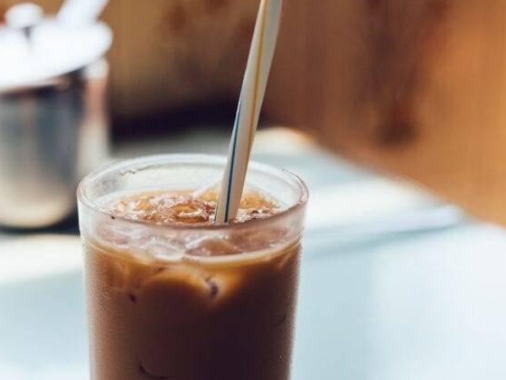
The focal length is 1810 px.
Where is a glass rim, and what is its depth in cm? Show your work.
Location: (190, 160)
Edges: (79, 183), (307, 194)
Span in the image = √((307 - 79)² + (194 - 183)²) = 228 px
Physical span ≈ 8.7 cm
Depth = focal length × physical span / span in the image = 1810 × 8.7 / 228 = 69.1 cm
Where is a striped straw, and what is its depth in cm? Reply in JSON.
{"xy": [254, 90], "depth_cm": 62.1}
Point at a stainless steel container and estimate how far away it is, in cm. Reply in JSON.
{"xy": [28, 109], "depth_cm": 89.4}
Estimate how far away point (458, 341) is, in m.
0.790
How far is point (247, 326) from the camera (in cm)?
64.9
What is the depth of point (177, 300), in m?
0.641
